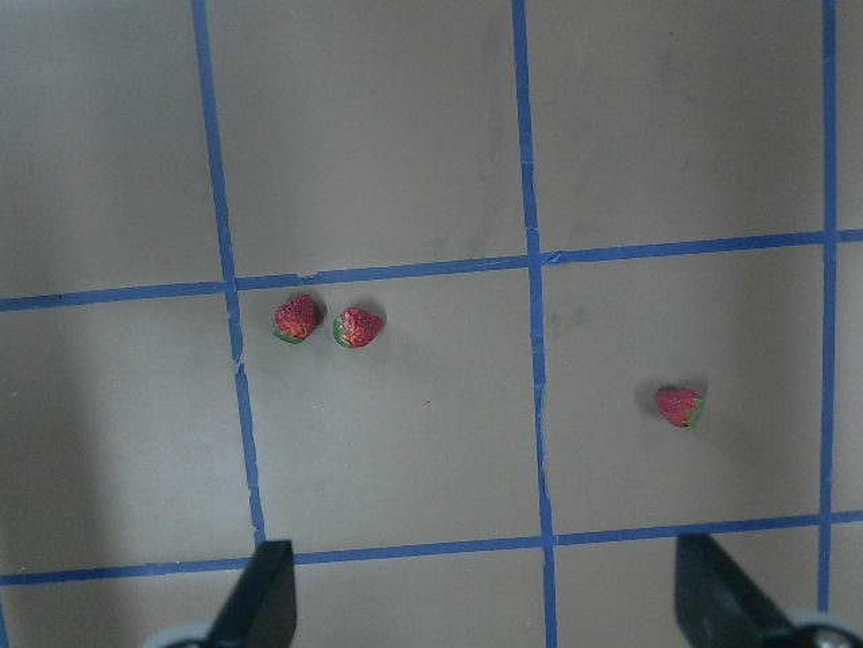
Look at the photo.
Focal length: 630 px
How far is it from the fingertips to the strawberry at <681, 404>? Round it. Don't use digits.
thirty-eight centimetres
